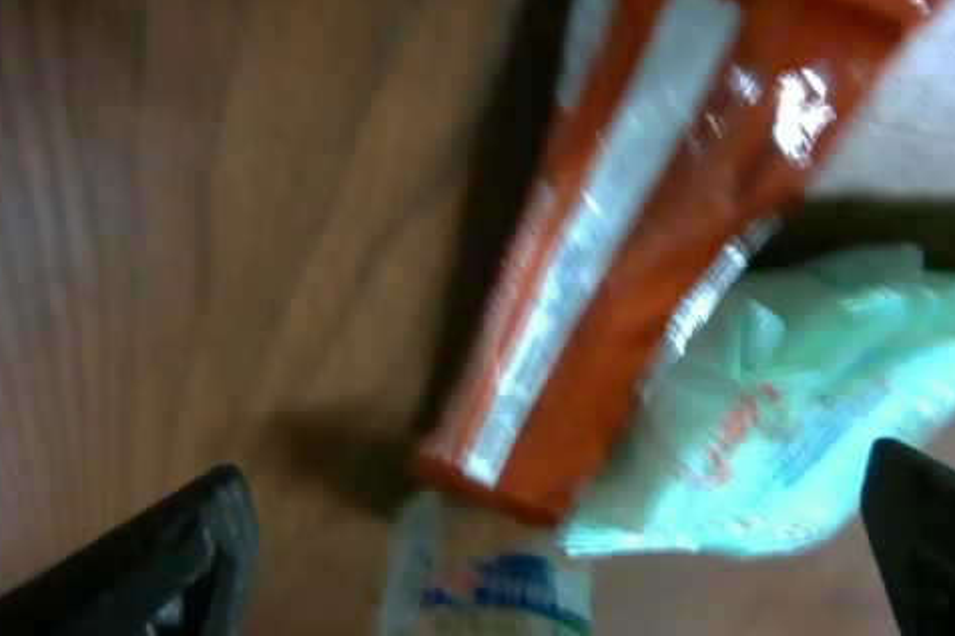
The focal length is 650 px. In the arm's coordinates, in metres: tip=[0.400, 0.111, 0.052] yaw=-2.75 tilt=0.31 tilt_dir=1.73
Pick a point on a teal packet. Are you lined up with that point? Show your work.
Teal packet: at (849, 346)
Going straight down, the gripper lands at: (559, 294)
Gap right in the picture ~ 0.057 m
Gap up in the picture ~ -0.006 m
Picture right, in the arm's axes = (cos(yaw), sin(yaw)) = (cos(-2.75), sin(-2.75)) = (-0.924, -0.382)
Picture up, in the arm's axes = (-sin(yaw), cos(yaw)) = (0.382, -0.924)
Move = gap right * picture right + gap up * picture up = 0.057 * (-0.924, -0.382) + (-0.006) * (0.382, -0.924) = (-0.055, -0.016) m
Target = tip + move = (0.400, 0.111) + (-0.055, -0.016) = (0.345, 0.095) m
Distance to move = sqrt((-0.055)**2 + (-0.016)**2) = 0.057 m
Lined up (within 0.02 m)? 0.057 >= 0.02, so no
